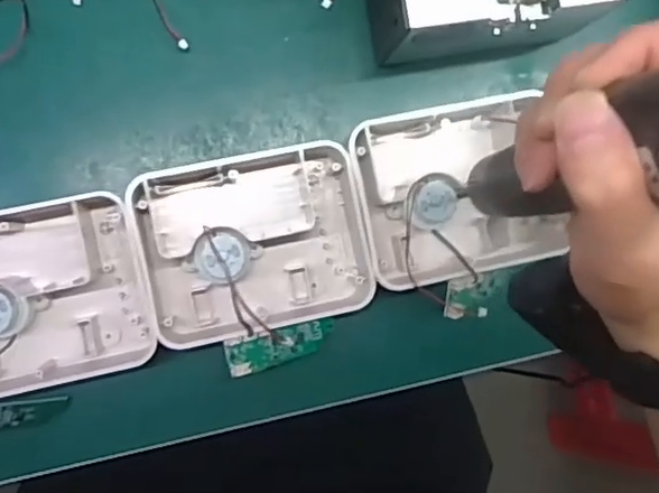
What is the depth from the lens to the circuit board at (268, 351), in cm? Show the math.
Edge pixels: (224, 354), (331, 327)
Actual span parallel to the image plane ≈ 6.5 cm
Span in the image = √((331 − 224)² + (354 − 327)²) = 110 px
Focal length ≈ 690 px
Depth = focal length × actual span ÷ span in the image = 690 × 6.5 ÷ 110 = 40.8 cm
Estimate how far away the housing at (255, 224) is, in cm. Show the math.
Edge pixels: (141, 266), (360, 219)
Actual span parallel to the image plane ≈ 13.2 cm
Span in the image = √((360 − 141)² + (266 − 219)²) = 224 px
Depth = focal length × actual span ÷ span in the image = 690 × 13.2 ÷ 224 = 40.7 cm
